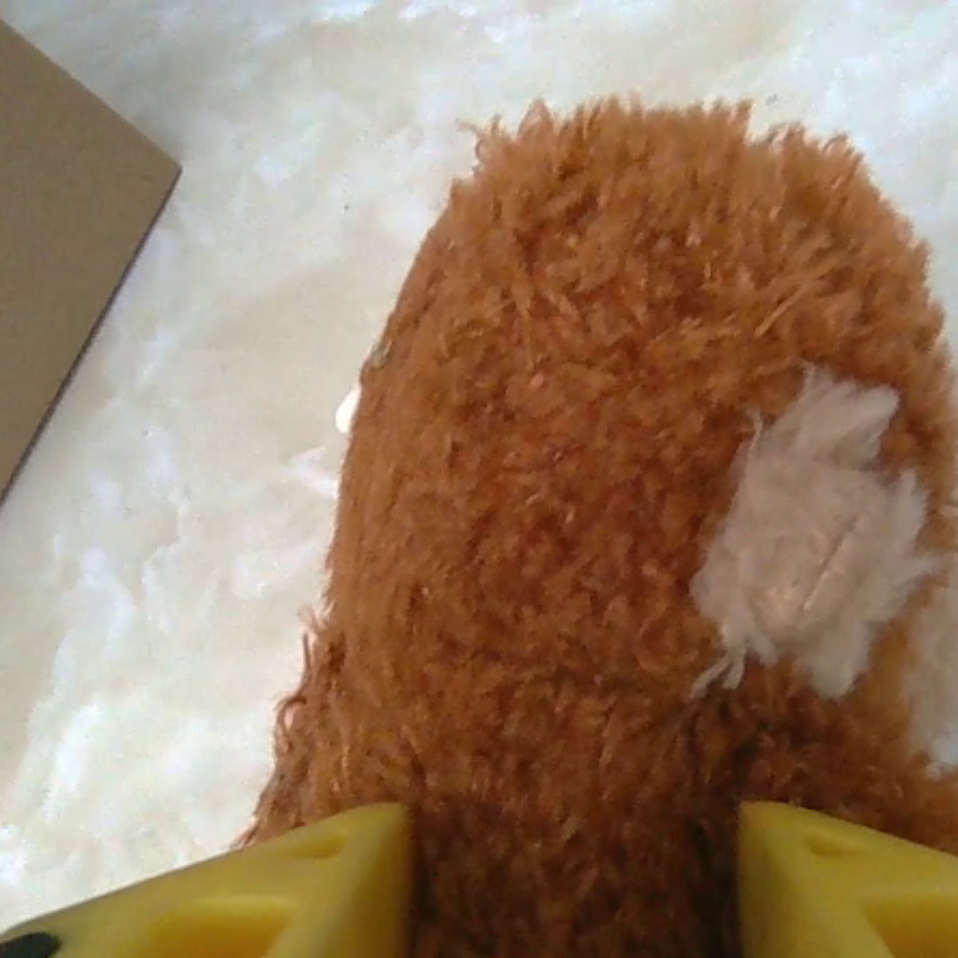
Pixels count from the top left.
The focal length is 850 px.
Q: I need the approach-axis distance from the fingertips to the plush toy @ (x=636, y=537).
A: Approximately 10 millimeters.
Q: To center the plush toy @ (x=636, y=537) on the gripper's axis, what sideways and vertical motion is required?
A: 6 millimeters right; 33 millimeters up.
